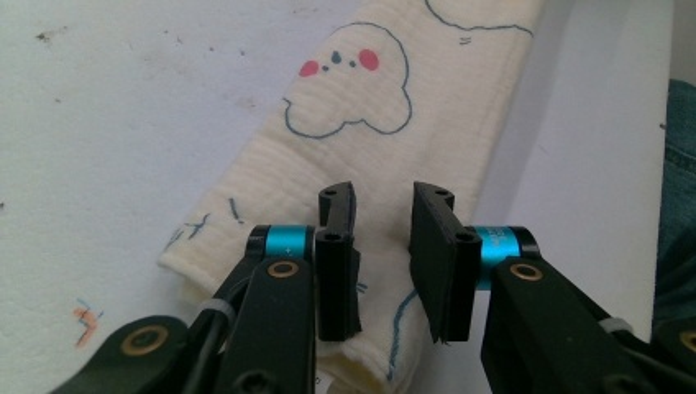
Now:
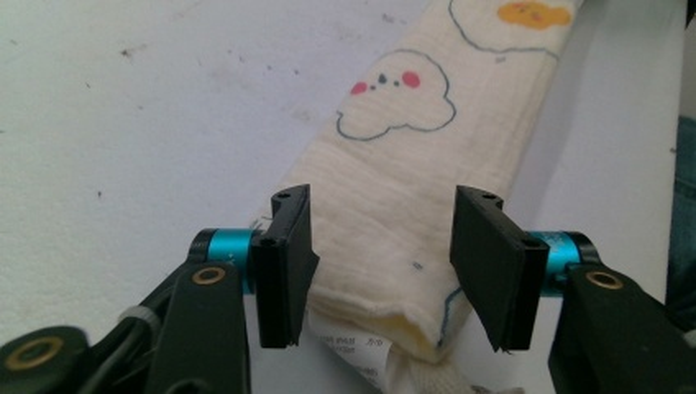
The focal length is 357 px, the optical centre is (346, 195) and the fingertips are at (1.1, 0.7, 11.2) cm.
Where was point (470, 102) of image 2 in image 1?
[432, 92]
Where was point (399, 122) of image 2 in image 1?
[355, 116]
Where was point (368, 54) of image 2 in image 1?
[323, 30]
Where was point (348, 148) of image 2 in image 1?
[299, 148]
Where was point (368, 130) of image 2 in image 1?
[321, 125]
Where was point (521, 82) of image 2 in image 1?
[488, 69]
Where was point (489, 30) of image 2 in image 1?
[457, 0]
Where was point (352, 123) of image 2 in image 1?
[302, 115]
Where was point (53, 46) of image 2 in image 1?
out of view
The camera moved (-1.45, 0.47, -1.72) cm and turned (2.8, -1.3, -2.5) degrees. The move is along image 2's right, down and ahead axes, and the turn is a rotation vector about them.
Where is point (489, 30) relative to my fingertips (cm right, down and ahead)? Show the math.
Match in image 1: (457, 0)
Lens distortion: small
Without the rotation = (457, 0) rotated by (-2.8, 1.3, 2.5) degrees = (471, 26)
Disparity in x = 471 - 489 = -18 px
Pixels from centre = 471 - 346 = 125 px
Depth = (focal length * move right - pixels from centre * move ahead) / disparity = (357 * (-1.45) - 125 * (-1.72)) / (-18) = (-517.65 - (-215)) / (-18) = -302.65 / (-18) = 16.8 cm
Right of the camera ~ 6.8 cm
Down from the camera ~ -7.9 cm
From the fingertips = (right, down, depth) - fingertips = (6.8, -7.9, 16.8) - (1.1, 0.7, 11.2) = (5.7, -8.6, 5.6) cm
Between the fingers? no
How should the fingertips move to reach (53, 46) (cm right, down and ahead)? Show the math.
Match in image 1: out of view, so can't triangulate
Depth ~ 18.3 cm
Right of the camera ~ -15.2 cm
Down from the camera ~ -7.7 cm
From the fingertips = (right, down, depth) - fingertips = (-15.2, -7.7, 18.3) - (1.1, 0.7, 11.2) = (-16.3, -8.4, 7.1) cm
Between the fingers? no
